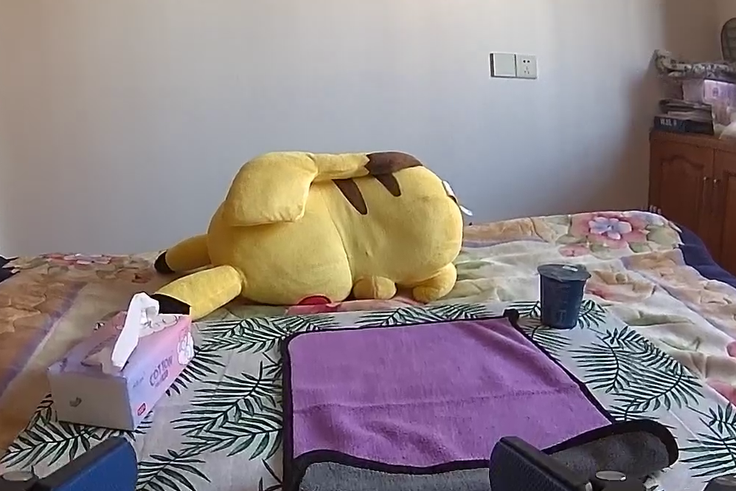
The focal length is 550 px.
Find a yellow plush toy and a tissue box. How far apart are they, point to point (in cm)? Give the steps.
Yellow plush toy: pixel (335, 239), depth ≈ 74.0 cm
Tissue box: pixel (125, 372), depth ≈ 42.2 cm
Difference in the image plane ≈ 23.2 cm
Depth difference = 74.0 − 42.2 = 31.8 cm
Total distance = √(difference in the image plane² + depth difference²) = √(23.2² + 31.8²) = 39.4 cm
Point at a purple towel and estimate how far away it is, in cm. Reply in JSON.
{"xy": [431, 387], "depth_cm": 47.7}
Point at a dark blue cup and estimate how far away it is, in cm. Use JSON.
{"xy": [561, 296], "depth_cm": 58.1}
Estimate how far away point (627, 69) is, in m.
1.547
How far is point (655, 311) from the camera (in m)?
0.667
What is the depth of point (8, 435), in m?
0.443
